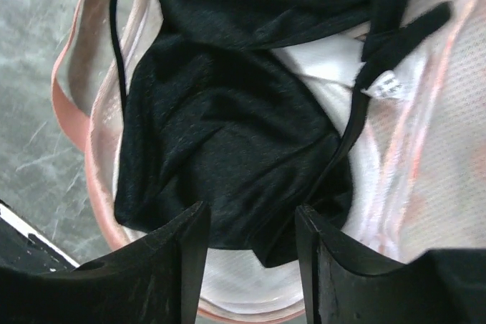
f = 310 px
Which way does the pink strap located at column 74, row 121 have to go in the picture to reach the laundry bag located at column 426, row 172? Up or down?
[A] up
[B] down

[B] down

To bring the pink strap located at column 74, row 121 to the laundry bag located at column 426, row 172, is the motion to the right or to the left in the image?
[A] right
[B] left

[A] right

